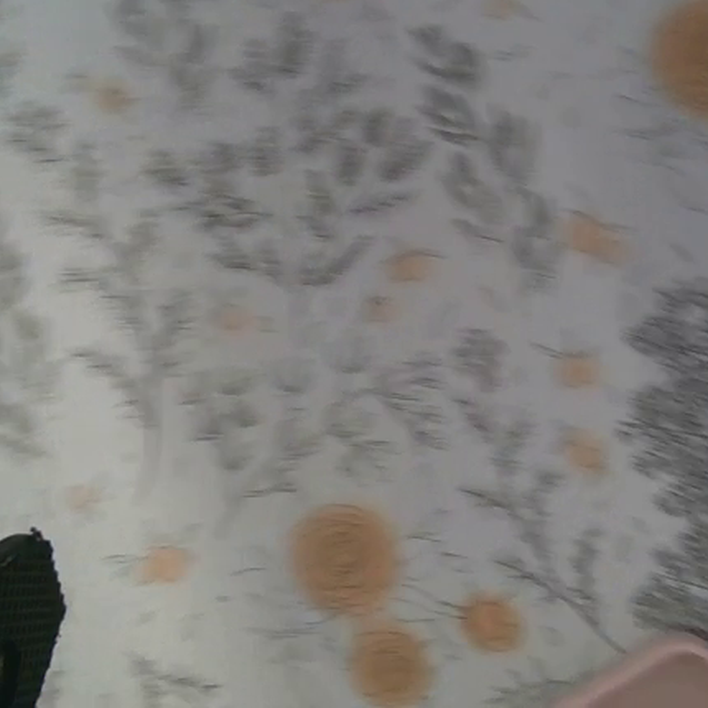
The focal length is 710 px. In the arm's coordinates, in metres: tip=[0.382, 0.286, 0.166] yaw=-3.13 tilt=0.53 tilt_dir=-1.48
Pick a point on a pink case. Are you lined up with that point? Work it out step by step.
Pink case: pixel (674, 674)
Where the gripper would land: (420, 452)
Error right in the image ≈ 0.084 m
Error up in the image ≈ -0.074 m
Image right, in the arm's axes = (cos(yaw), sin(yaw)) = (cos(-3.13), sin(-3.13)) = (-1.000, -0.012)
Image up, in the arm's axes = (-sin(yaw), cos(yaw)) = (0.012, -1.000)
Move = error right × image right + error up × image up = 0.084 × (-1.000, -0.012) + (-0.074) × (0.012, -1.000) = (-0.085, 0.073) m
Target = tip + move = (0.382, 0.286) + (-0.085, 0.073) = (0.297, 0.359) m
Distance to move = √((-0.085)² + 0.073²) = 0.112 m
Lined up (within 0.02 m)? 0.112 ≥ 0.02, so no
